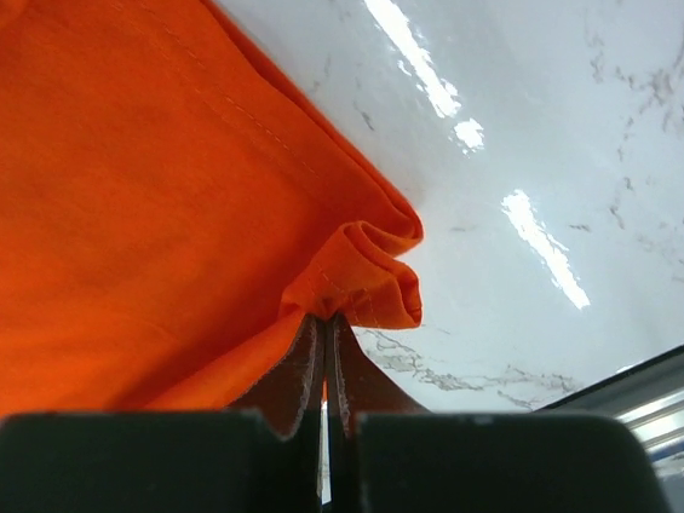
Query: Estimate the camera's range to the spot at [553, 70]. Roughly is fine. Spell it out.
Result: fourteen centimetres
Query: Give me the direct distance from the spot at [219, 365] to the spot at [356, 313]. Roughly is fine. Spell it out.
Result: seven centimetres
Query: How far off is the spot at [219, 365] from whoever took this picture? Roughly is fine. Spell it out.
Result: nineteen centimetres
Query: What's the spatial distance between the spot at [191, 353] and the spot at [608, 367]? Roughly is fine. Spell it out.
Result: twenty centimetres
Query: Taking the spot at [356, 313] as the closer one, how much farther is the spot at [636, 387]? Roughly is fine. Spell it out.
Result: ten centimetres
